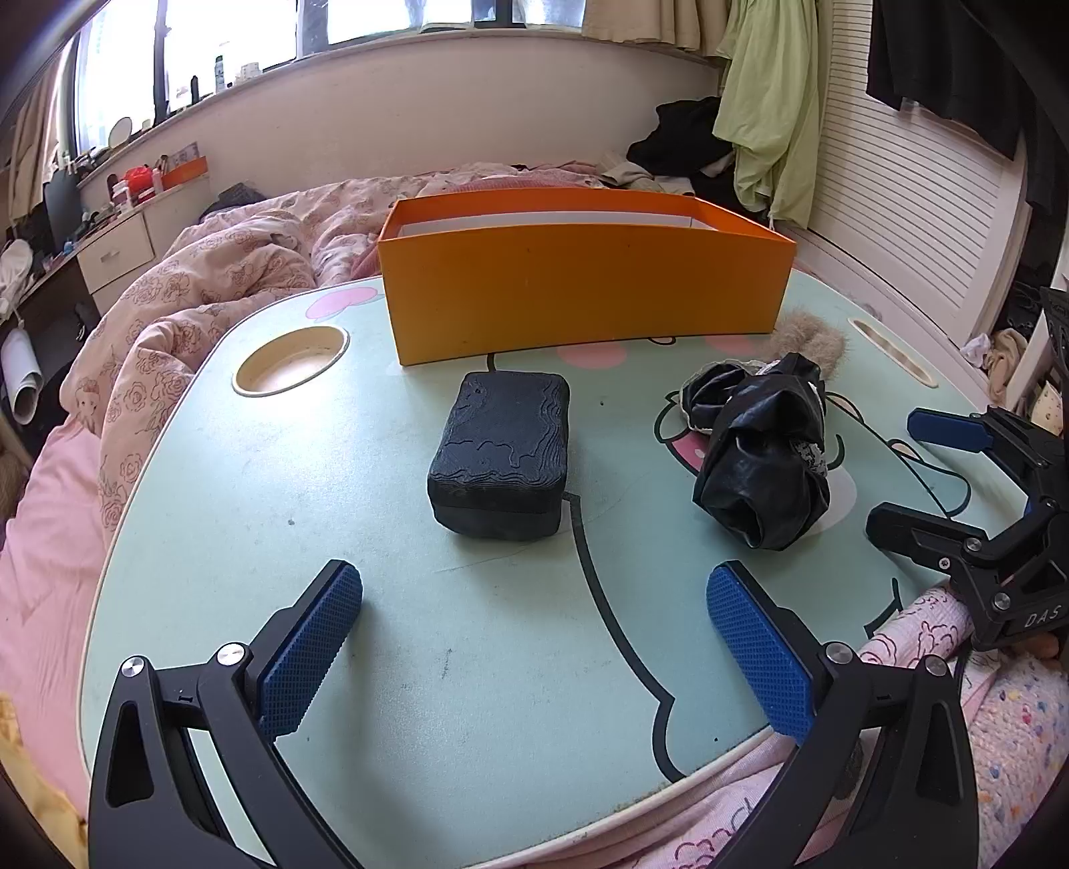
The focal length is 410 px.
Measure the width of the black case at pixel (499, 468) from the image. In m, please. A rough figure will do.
~0.04 m
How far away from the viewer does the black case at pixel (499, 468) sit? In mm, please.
~114 mm
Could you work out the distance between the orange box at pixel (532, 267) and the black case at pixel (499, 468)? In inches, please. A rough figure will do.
~4 in
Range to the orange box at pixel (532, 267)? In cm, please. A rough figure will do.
~18 cm
